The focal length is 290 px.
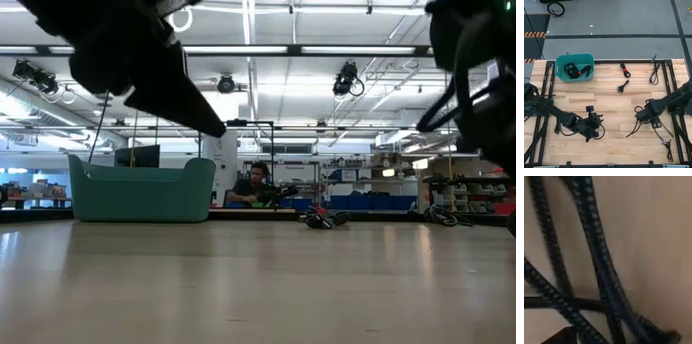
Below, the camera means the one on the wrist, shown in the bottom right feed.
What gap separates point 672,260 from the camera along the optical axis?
0.384 feet

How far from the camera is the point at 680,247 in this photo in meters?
0.11

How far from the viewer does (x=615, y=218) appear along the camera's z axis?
0.11 metres

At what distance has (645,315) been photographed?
12.9cm

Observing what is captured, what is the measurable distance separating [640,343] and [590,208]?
0.205 ft

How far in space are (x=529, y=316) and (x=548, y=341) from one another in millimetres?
43

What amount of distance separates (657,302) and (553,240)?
5.2 centimetres

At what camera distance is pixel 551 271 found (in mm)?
119

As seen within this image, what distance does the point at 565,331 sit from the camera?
0.10 meters

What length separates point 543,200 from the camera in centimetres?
10.4

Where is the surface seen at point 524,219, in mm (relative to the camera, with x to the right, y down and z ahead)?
(-30, -15, 109)

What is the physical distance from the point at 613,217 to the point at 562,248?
0.91 inches

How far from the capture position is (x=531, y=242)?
0.11 metres

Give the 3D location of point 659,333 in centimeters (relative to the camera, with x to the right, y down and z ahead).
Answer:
(2.3, 3.3, 12.6)

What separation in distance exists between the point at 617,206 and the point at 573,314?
0.152 ft

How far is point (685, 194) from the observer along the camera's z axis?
105 mm

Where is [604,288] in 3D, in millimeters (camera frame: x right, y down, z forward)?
(-1, 11, 111)

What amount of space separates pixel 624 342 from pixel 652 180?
0.07 m
